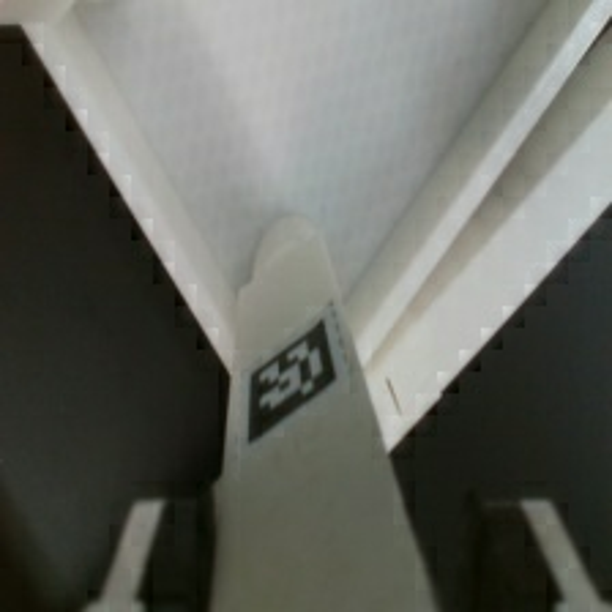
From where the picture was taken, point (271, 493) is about 8 cm away.
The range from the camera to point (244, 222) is 17 cm.
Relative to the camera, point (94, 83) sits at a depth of 14 cm.
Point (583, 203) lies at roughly 16 cm from the camera.
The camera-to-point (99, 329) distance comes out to 18 cm.
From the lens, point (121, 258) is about 17 cm away.
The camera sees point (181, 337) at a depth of 18 cm.
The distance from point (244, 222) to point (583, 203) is 13 cm.
